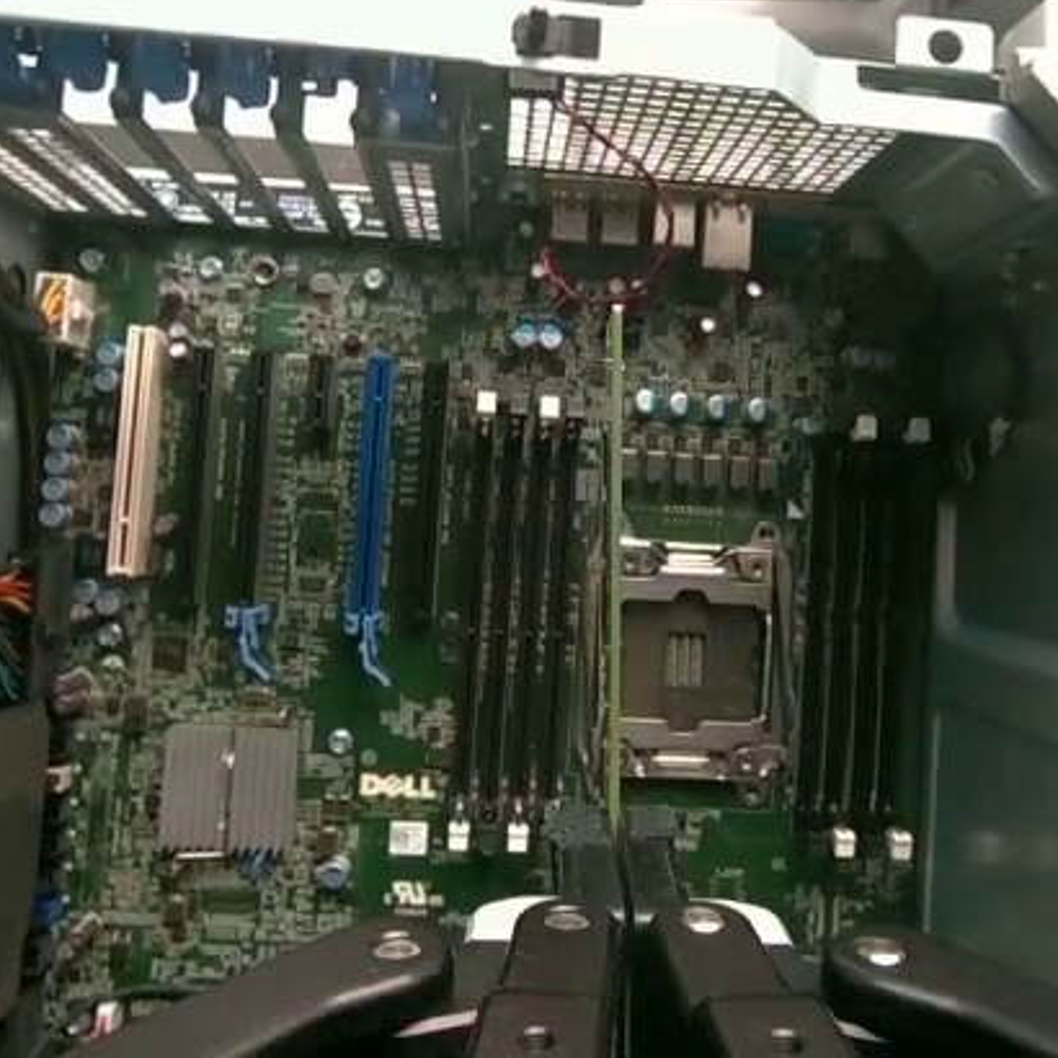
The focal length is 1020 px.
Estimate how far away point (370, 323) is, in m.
0.369
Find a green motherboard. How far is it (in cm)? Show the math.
Location: (310, 749)
Opposite edges: (73, 619), (924, 612)
Apparent size = √((924 - 73)² + (619 - 612)²) = 851 px
Physical size ≈ 30.4 cm
Depth = focal length × physical size / apparent size = 1020 × 30.4 / 851 = 36.4 cm
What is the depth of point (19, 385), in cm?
34.6
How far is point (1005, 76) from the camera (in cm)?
25.0
